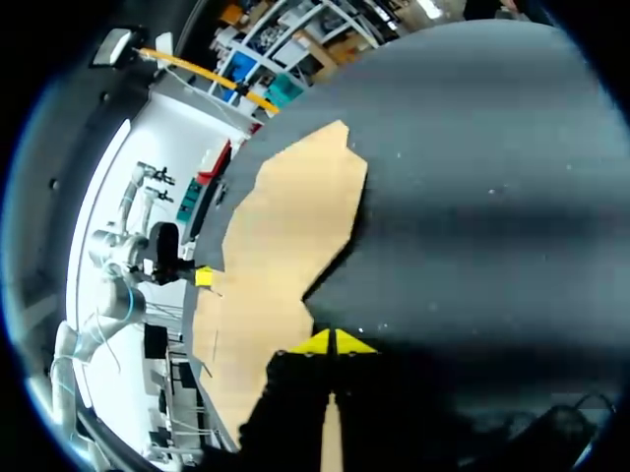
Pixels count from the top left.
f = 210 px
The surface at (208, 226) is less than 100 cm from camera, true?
yes
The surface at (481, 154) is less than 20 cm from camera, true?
yes
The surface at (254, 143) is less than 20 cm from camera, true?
no
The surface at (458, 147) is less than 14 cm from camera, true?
yes
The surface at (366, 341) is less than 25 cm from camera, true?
yes
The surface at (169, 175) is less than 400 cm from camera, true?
yes
